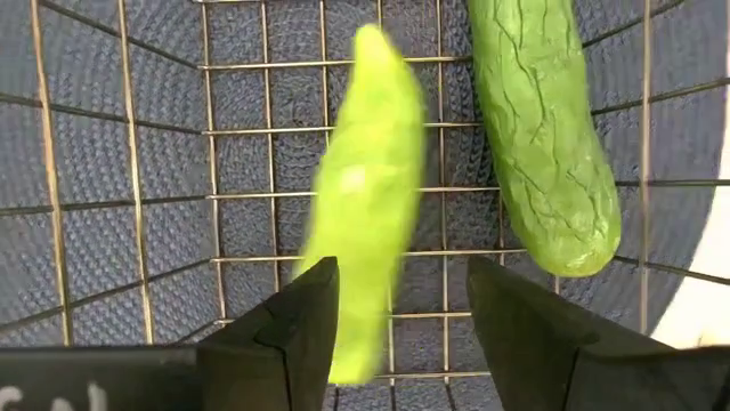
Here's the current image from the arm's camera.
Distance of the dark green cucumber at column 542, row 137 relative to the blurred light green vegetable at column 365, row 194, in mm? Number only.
65
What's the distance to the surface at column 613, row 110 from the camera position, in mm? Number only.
161
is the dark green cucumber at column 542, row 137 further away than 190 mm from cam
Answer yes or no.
no
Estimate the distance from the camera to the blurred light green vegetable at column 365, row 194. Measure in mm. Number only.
130
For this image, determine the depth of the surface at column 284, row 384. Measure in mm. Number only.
60
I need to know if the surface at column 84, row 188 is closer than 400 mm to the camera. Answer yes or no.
yes
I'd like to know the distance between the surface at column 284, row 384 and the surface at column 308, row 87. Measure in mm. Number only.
133
